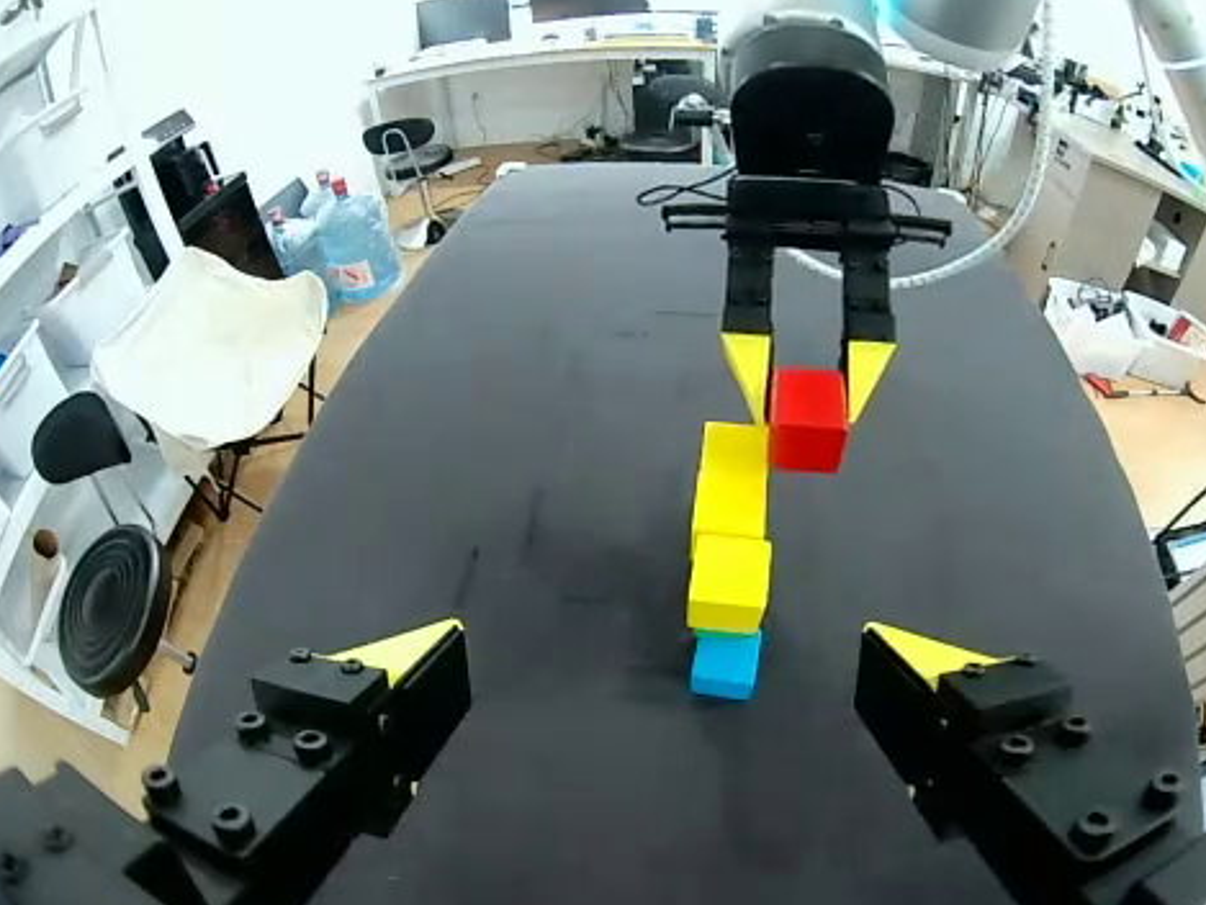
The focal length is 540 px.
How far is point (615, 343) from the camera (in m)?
0.441
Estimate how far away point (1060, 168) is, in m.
1.392
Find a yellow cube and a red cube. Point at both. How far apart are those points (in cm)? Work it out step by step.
Yellow cube: at (729, 590), depth ≈ 20.4 cm
Red cube: at (808, 397), depth ≈ 21.0 cm
Difference in the image plane ≈ 8.2 cm
Depth difference = 21.0 - 20.4 = 0.6 cm
Distance = sqrt(difference in the image plane^2 + depth difference^2) = sqrt(8.2^2 + 0.6^2) = 8.2 cm
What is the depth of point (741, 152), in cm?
21.7
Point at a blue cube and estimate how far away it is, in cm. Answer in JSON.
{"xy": [729, 659], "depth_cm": 23.9}
